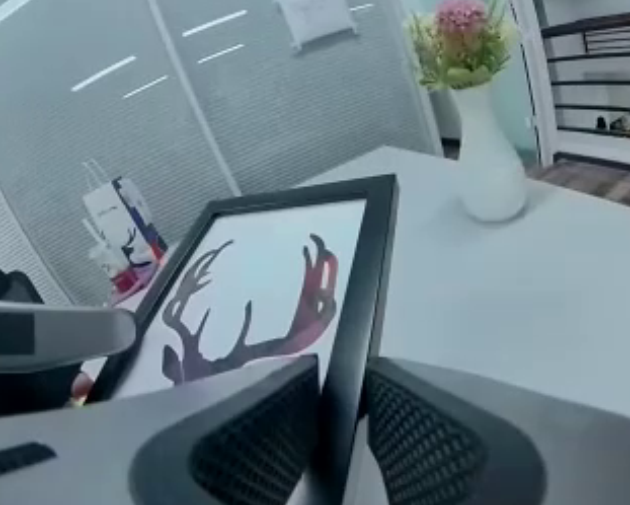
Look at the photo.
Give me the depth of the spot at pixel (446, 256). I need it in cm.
40.5 cm
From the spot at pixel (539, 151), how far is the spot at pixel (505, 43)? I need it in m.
2.199 m
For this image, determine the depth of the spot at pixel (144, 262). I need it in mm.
903 mm
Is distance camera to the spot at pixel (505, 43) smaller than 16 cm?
no
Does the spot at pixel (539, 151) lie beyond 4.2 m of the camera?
no
